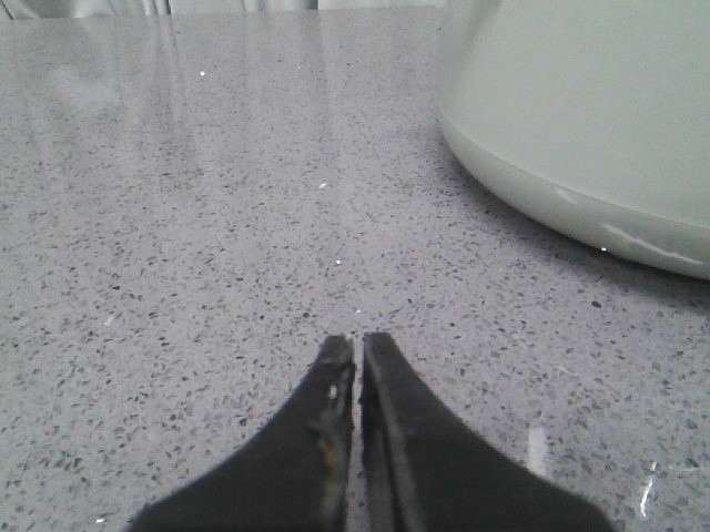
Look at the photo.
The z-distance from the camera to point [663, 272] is 21cm.
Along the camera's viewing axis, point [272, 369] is 18cm out.
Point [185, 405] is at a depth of 17cm.
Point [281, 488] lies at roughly 6cm from the camera.
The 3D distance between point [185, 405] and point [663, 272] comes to 18cm.
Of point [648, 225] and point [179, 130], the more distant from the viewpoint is point [179, 130].
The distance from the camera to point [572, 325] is 19cm.
